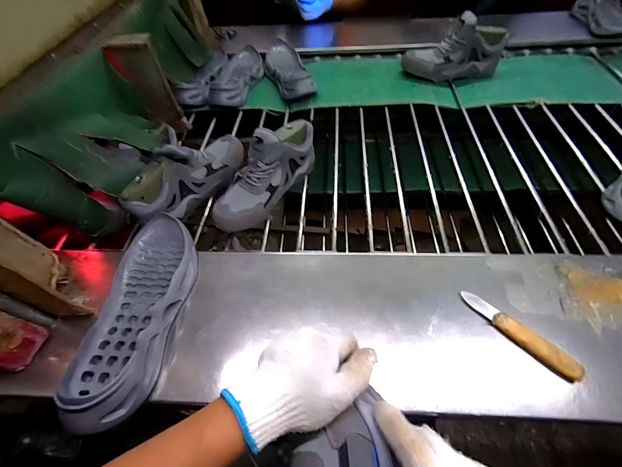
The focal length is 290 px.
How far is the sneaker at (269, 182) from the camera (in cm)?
58.9
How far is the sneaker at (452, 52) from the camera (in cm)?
83.9
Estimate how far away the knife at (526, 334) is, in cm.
40.9
